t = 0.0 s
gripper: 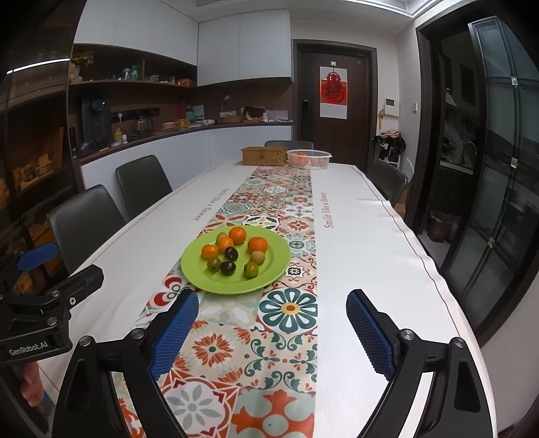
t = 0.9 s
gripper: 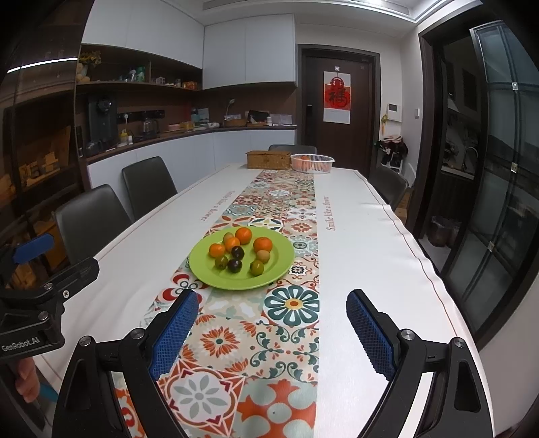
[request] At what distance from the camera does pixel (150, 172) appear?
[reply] 114.1 cm
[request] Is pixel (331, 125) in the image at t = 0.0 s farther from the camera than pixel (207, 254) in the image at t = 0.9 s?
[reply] yep
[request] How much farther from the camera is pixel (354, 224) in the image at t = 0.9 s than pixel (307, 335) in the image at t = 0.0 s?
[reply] 31.7 cm
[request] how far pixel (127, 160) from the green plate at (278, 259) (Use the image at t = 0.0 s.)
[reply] 120.4 cm
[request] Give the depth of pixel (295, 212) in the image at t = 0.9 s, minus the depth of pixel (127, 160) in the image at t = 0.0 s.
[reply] -34.3 cm
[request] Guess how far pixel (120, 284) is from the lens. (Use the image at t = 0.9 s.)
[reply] 35.3 cm
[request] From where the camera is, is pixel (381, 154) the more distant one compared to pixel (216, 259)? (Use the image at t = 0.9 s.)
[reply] yep
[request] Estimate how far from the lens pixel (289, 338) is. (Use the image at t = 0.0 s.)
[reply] 26.8 cm
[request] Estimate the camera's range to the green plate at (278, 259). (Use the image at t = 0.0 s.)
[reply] 40.3 cm
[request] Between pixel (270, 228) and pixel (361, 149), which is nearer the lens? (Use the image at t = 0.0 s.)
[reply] pixel (270, 228)
